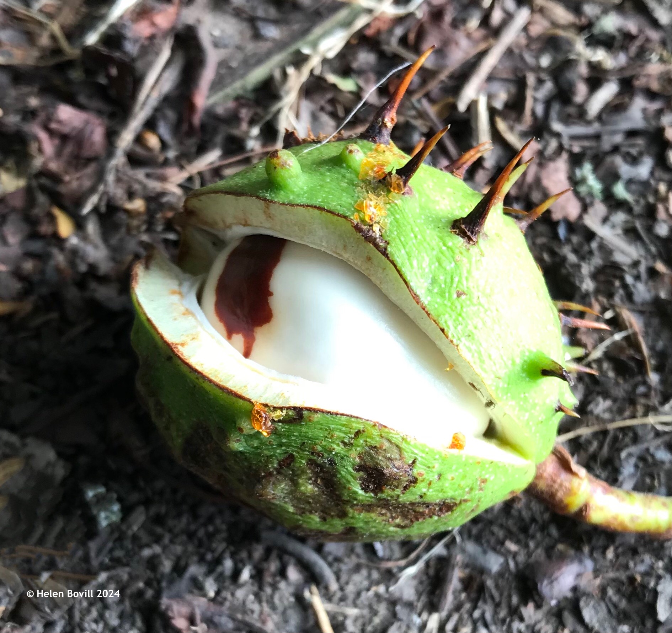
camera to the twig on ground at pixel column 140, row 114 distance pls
Looking through the camera, the twig on ground at pixel column 140, row 114 is about 13 cm away.

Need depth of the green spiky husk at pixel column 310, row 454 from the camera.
In this image, the depth of the green spiky husk at pixel column 310, row 454 is roughly 10 cm.

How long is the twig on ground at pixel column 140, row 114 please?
In the real world, the longest dimension of the twig on ground at pixel column 140, row 114 is about 3 cm.

